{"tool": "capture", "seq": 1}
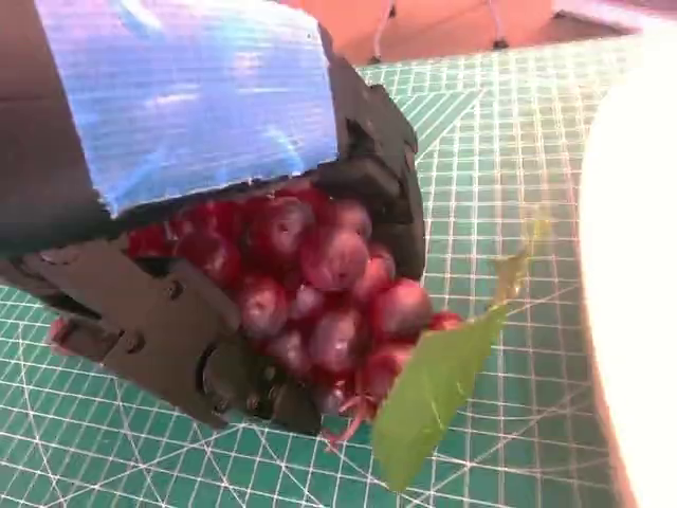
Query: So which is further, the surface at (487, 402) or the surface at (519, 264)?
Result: surface at (519, 264)
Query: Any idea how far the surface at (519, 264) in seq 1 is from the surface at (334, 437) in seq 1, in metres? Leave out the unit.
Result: 0.091
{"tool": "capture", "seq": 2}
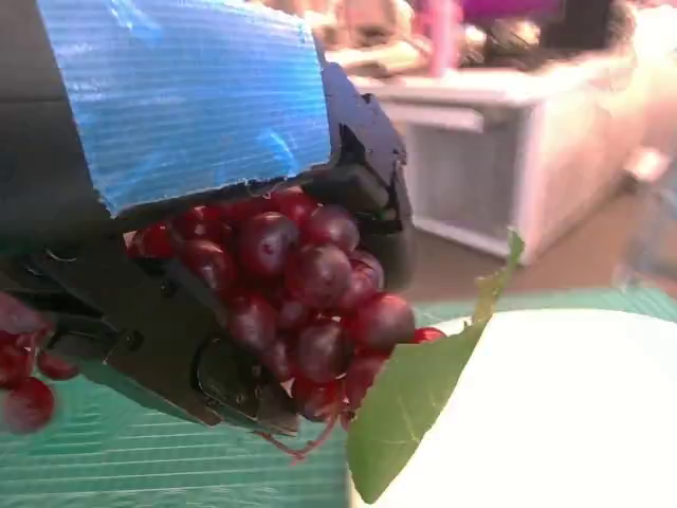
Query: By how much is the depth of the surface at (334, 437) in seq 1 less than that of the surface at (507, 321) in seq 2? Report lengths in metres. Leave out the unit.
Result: 0.168
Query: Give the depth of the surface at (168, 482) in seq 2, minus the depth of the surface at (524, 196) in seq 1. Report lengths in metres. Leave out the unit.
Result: 0.084
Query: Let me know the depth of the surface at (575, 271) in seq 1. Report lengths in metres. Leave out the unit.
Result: 0.151
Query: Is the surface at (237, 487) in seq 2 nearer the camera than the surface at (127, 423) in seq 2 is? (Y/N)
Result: Y
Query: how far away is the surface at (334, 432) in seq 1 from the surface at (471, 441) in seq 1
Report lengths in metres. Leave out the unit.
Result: 0.042
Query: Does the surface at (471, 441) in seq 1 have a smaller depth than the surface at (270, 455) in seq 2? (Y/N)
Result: Y
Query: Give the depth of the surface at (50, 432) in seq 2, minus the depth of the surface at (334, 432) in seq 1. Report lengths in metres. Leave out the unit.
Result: 0.174
